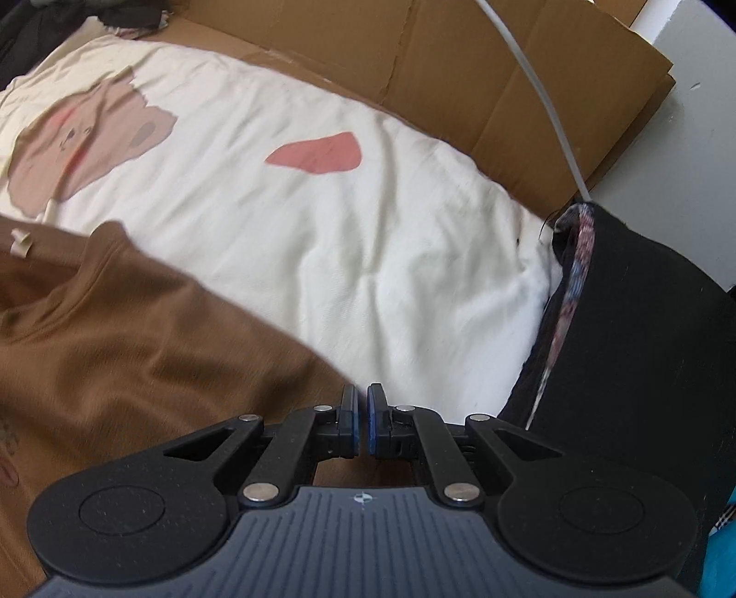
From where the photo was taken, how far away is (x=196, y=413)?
135 millimetres

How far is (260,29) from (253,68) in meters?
0.141

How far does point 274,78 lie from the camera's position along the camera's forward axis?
11.88 inches

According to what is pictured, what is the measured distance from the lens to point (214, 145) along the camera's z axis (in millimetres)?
233

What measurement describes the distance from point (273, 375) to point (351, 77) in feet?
1.137

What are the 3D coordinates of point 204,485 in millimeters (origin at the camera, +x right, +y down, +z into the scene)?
(-30, 33, 55)

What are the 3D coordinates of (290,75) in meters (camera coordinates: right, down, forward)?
(-0.086, -0.279, 0.327)

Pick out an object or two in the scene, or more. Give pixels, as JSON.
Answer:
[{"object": "white wall", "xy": [690, 115]}, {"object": "white cable", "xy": [543, 96]}]

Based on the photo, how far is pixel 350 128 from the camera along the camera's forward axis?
27.1 cm

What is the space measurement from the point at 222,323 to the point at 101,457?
0.309ft

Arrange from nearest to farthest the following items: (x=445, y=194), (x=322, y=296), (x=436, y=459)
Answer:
(x=436, y=459), (x=322, y=296), (x=445, y=194)

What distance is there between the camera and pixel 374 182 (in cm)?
24.2

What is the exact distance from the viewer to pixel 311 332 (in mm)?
184

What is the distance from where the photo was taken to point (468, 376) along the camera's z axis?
18.9 cm

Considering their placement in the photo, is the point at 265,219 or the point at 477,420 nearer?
the point at 477,420

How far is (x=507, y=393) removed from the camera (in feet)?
0.593

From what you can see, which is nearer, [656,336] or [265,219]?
[656,336]

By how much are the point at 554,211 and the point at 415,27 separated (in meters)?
0.222
